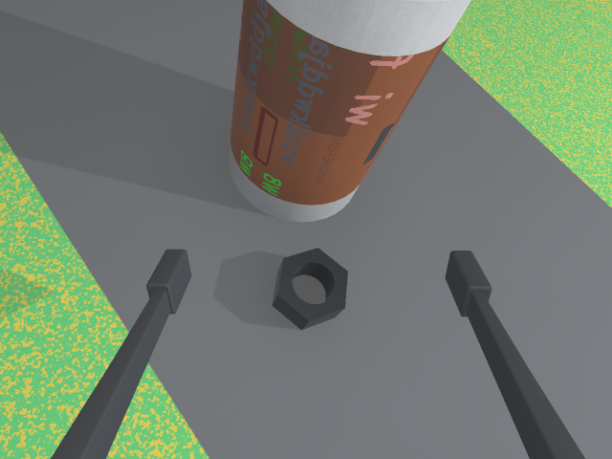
Which one is deeper in the image, the bottle at pixel (325, 94) or the nut at pixel (316, 270)? Use a full sentence.
Of the nut at pixel (316, 270) and the bottle at pixel (325, 94), the camera is farther from the nut.
What distance is the spot at pixel (567, 267) from the camera at? Roughly is fine. Use a full sentence.
Measured from the camera, the spot at pixel (567, 267) is 0.20 m away.
What depth would a depth sensor at the camera report for the spot at pixel (296, 10)? Roughly is fine. Use a full sentence.
The z-distance from the camera to the spot at pixel (296, 10) is 0.10 m.
